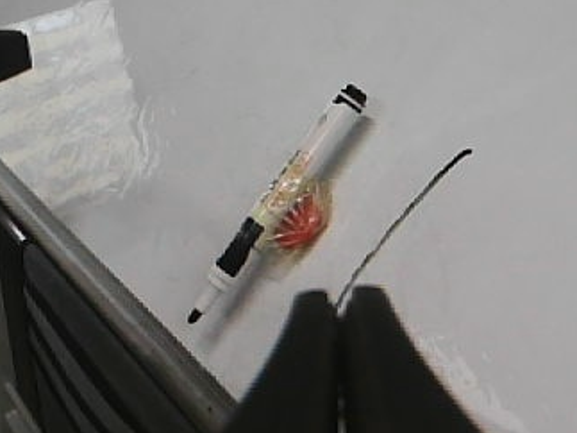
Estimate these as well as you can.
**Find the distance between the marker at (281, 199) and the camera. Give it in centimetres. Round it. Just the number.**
43

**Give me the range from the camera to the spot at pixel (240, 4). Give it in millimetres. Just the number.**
556

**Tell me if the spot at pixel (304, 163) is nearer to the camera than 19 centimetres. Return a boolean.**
False

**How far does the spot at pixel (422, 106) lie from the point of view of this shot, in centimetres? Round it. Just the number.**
42

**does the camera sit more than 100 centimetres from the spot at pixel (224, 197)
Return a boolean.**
False

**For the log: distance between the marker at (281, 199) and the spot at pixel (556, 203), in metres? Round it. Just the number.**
0.14

